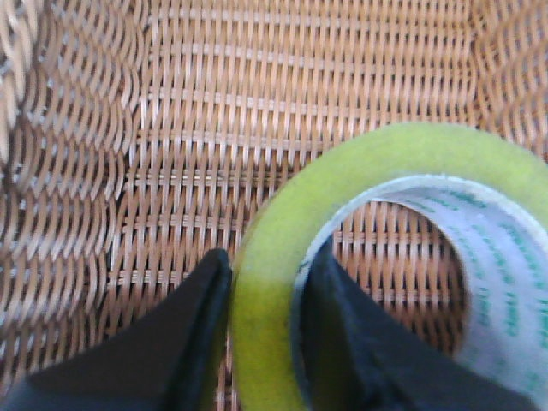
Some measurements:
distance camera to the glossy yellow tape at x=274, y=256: 11.8 centimeters
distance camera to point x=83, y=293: 16.5 centimeters
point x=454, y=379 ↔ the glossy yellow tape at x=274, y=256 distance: 5.8 centimeters
